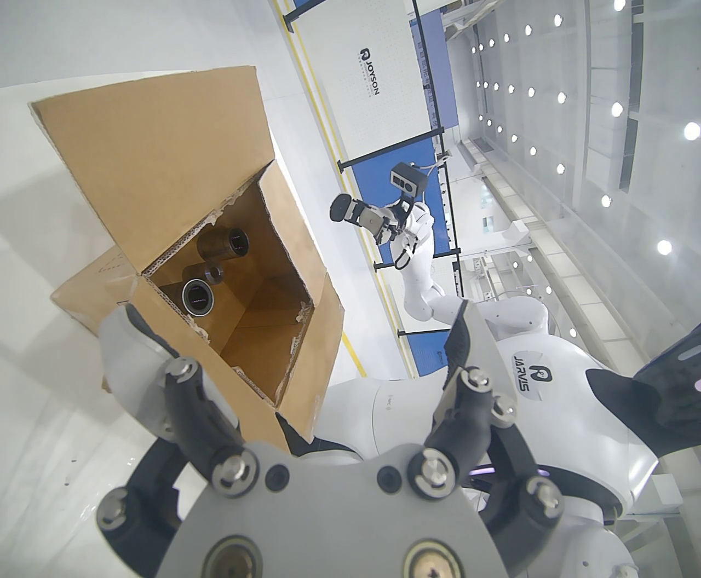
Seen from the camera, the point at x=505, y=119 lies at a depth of 233.1 inches.
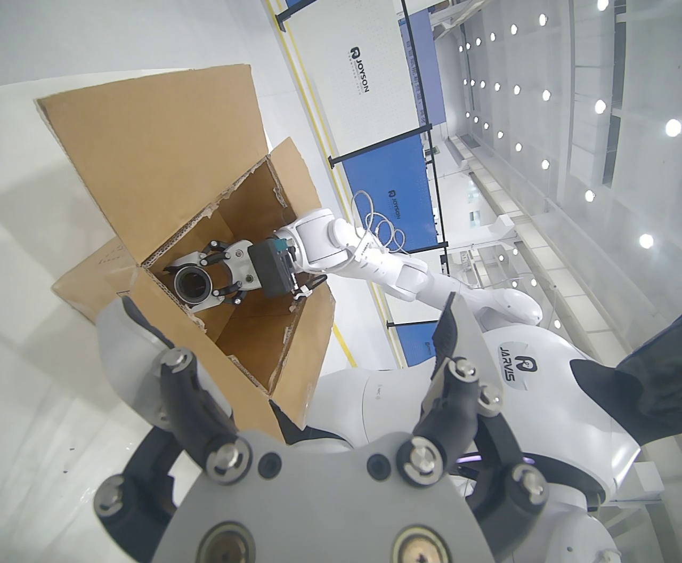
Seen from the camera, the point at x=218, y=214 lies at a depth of 19.6 inches.
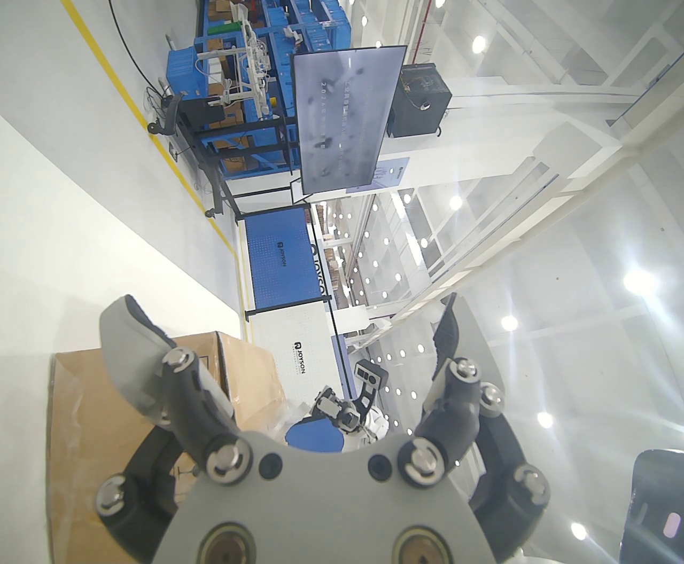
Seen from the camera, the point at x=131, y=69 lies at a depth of 59.4 inches.
